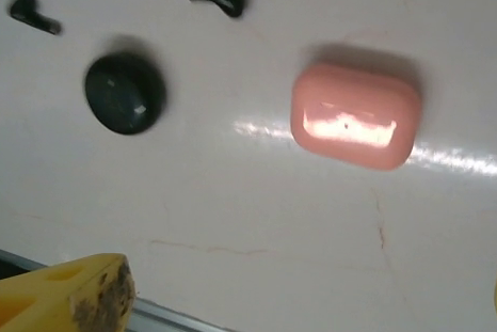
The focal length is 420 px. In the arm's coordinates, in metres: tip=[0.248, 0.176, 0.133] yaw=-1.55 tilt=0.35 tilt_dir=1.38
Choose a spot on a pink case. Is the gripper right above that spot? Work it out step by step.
Pink case: pixel (354, 116)
Spot straight below the gripper: (390, 119)
Offset right in the picture ≈ -0.016 m
Offset up in the picture ≈ -0.001 m
Picture right, in the arm's axes = (cos(yaw), sin(yaw)) = (cos(-1.55), sin(-1.55)) = (0.021, -1.000)
Picture up, in the arm's axes = (-sin(yaw), cos(yaw)) = (1.000, 0.021)
Move = offset right × picture right + offset up × picture up = -0.016 × (0.021, -1.000) + (-0.001) × (1.000, 0.021) = (-0.001, 0.016) m
New position = tip + move = (0.248, 0.176) + (-0.001, 0.016) = (0.247, 0.192) m
Distance to move = √((-0.001)² + 0.016²) = 0.016 m
Lined up (within 0.02 m)? 0.016 < 0.02, so yes
